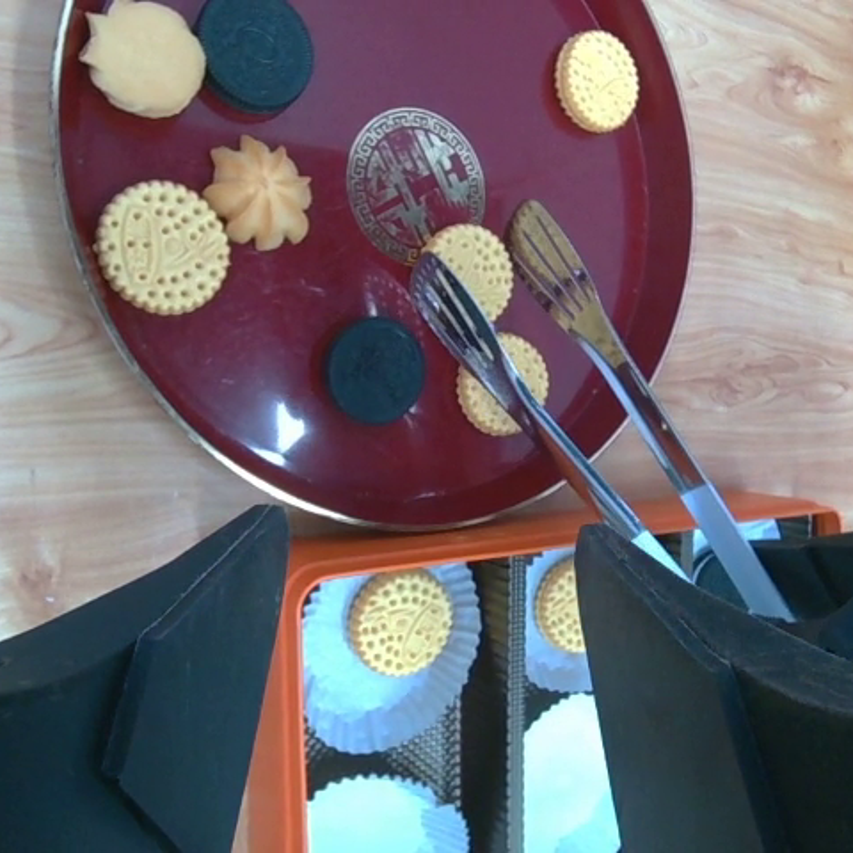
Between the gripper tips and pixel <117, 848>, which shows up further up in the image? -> The gripper tips
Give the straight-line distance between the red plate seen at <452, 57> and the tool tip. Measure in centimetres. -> About 27.6 centimetres
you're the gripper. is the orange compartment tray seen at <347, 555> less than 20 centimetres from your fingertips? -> Yes
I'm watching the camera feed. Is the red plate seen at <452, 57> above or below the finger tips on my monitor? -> Above
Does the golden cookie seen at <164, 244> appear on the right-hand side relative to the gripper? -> No
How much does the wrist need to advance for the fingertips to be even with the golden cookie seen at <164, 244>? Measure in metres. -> About 0.152 metres
